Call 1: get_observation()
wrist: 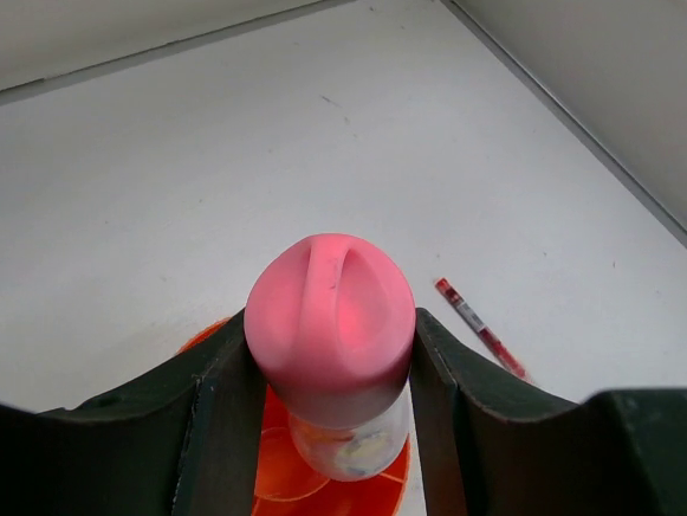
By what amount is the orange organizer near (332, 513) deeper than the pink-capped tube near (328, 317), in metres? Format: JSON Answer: {"estimate_m": 0.181}
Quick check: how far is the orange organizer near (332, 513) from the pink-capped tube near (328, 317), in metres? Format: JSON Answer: {"estimate_m": 0.234}
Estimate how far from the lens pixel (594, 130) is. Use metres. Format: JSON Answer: {"estimate_m": 0.620}
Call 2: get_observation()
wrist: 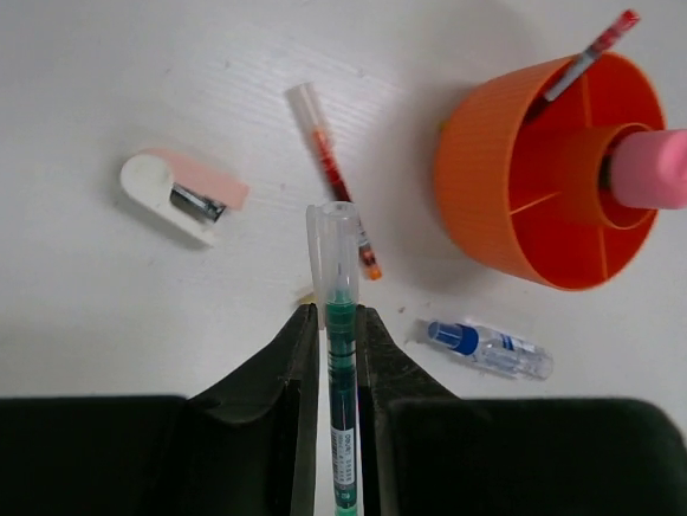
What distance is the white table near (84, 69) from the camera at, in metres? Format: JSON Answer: {"estimate_m": 0.247}
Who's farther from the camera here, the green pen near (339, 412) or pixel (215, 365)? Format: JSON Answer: {"estimate": "pixel (215, 365)"}
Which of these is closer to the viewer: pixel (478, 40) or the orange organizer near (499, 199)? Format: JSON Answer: {"estimate": "orange organizer near (499, 199)"}
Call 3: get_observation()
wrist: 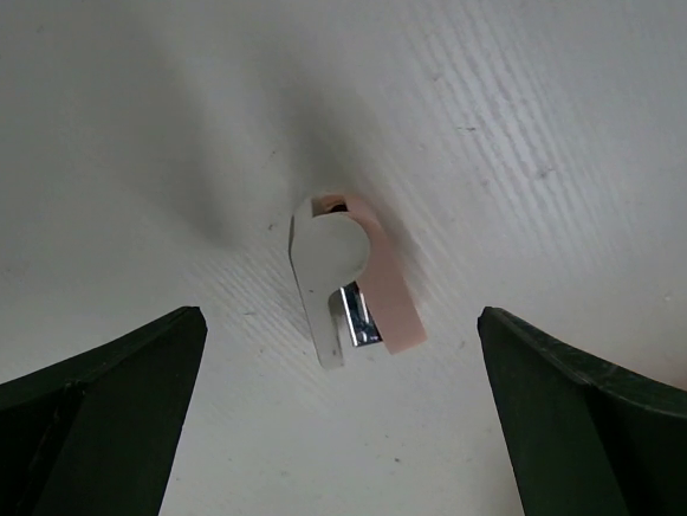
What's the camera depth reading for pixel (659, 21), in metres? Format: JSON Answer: {"estimate_m": 0.148}
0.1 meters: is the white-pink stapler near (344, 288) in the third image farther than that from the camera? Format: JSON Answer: {"estimate": true}
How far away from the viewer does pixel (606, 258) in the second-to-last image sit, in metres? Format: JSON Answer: {"estimate_m": 0.318}
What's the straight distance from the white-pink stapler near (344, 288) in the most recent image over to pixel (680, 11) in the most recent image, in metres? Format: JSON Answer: {"estimate_m": 0.144}
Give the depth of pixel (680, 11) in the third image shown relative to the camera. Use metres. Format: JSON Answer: {"estimate_m": 0.147}
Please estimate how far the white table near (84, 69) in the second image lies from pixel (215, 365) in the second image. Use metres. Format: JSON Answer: {"estimate_m": 0.185}
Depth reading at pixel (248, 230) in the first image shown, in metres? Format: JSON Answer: {"estimate_m": 0.404}
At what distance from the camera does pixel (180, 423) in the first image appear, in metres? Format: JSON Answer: {"estimate_m": 0.073}
